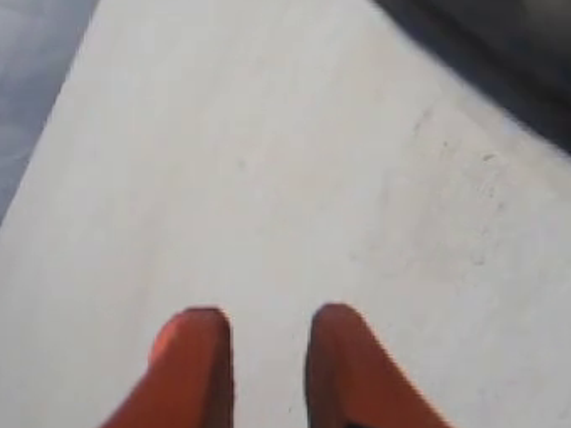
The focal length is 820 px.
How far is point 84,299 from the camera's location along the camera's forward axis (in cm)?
52.1

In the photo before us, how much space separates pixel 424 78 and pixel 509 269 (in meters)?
0.085

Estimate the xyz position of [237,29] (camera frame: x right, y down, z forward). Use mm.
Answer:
(-25, -98, 432)

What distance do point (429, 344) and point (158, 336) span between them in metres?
0.183

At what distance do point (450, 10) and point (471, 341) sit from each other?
0.393ft

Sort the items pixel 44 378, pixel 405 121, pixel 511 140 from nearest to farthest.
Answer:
pixel 511 140
pixel 405 121
pixel 44 378

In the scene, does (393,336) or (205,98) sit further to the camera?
(205,98)

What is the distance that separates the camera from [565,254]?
0.270 metres

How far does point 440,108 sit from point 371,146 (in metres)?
0.037

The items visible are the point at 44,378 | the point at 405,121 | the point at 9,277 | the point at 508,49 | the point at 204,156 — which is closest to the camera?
the point at 508,49

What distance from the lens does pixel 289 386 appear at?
0.363 meters

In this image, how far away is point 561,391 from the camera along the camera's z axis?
0.266 metres

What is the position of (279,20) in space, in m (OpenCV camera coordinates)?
(-0.003, -0.096, 0.404)

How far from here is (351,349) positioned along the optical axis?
0.102 meters

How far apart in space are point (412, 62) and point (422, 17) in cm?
9.7

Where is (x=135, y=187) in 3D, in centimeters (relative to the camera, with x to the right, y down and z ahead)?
(-9.0, -1.6, 49.3)

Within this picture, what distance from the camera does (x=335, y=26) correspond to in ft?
1.219

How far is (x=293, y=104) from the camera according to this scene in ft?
1.270

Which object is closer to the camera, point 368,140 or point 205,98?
point 368,140

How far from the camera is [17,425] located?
56.8 cm

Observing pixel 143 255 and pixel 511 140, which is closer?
pixel 511 140

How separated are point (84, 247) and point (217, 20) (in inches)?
7.04

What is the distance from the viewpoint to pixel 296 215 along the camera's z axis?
374 mm
